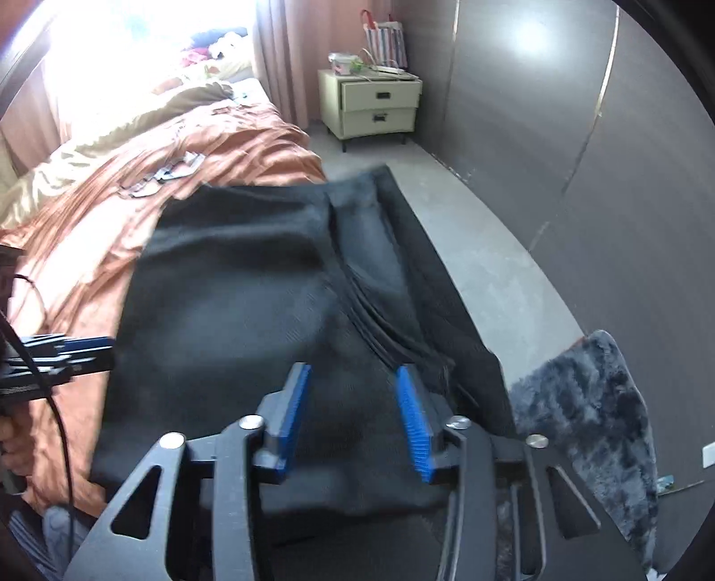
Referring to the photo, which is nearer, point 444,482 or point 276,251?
point 444,482

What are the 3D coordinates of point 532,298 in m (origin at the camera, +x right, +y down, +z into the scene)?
(0.657, -0.022, 0.901)

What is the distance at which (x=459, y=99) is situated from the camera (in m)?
1.086

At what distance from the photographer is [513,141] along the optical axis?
3.008 feet

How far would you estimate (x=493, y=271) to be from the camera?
0.982 m

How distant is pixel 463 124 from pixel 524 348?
1.115 metres

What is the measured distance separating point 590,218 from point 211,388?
1136 mm

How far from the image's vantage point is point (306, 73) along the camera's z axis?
4.308ft

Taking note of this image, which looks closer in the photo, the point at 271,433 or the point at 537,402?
the point at 271,433

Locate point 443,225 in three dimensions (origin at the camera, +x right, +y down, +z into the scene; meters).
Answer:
(0.376, -0.336, 1.135)

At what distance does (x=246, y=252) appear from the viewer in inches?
9.01

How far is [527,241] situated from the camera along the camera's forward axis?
1.051 metres

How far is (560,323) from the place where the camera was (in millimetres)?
833

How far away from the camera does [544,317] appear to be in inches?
33.44

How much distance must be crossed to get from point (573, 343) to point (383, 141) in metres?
1.592

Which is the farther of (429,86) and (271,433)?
(429,86)

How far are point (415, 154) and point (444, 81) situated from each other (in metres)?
0.523

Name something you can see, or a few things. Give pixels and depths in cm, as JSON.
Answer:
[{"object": "floor", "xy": [469, 233], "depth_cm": 111.0}]
